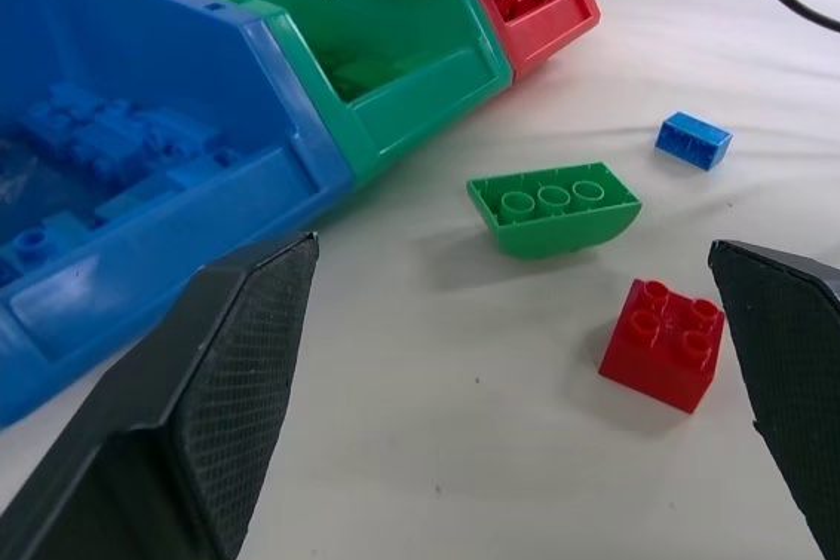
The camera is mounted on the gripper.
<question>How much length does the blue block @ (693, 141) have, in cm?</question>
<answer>3.3 cm</answer>
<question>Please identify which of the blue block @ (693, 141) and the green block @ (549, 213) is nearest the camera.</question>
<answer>the green block</answer>
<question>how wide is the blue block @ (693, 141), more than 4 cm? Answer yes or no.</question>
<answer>no</answer>
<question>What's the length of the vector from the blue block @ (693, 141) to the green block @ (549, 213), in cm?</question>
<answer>11.1 cm</answer>
